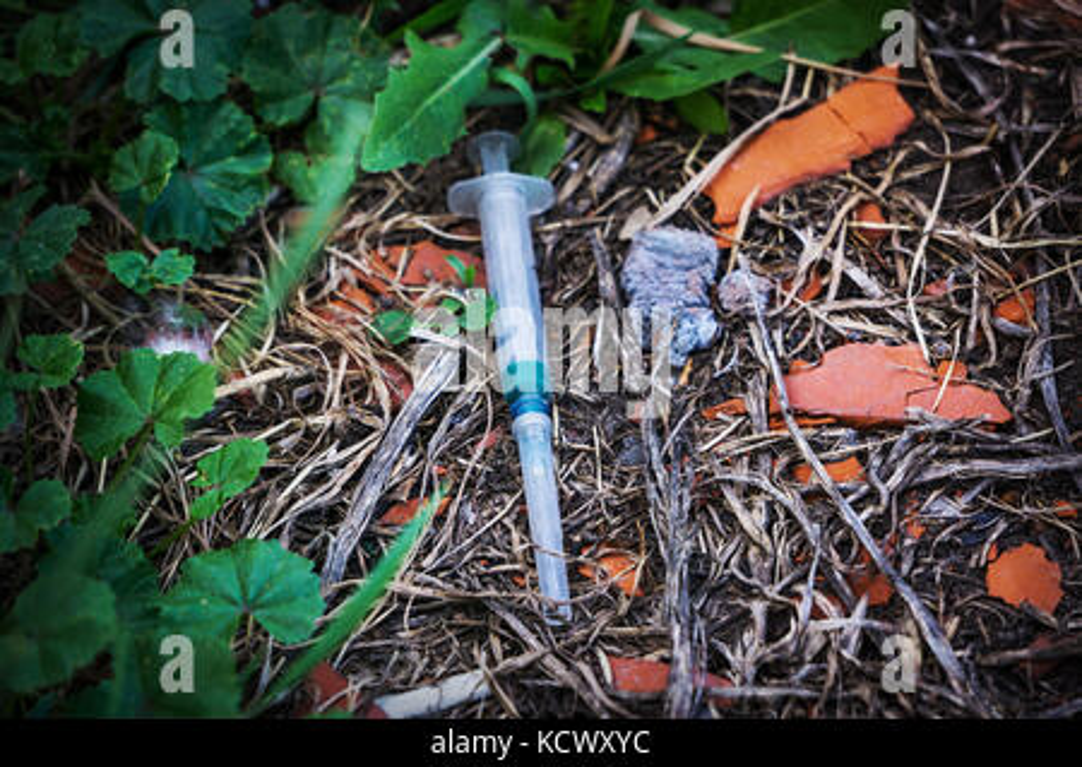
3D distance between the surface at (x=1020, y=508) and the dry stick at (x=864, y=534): 0.04 metres.
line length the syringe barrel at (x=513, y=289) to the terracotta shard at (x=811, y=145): 0.09 metres.
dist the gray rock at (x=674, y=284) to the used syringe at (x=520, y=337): 0.04 metres.
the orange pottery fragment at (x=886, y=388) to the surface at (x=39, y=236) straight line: 0.20 metres.
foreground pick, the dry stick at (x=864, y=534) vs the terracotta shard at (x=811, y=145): The dry stick.
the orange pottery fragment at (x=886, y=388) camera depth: 0.28 metres.
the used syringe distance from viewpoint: 0.29 metres.
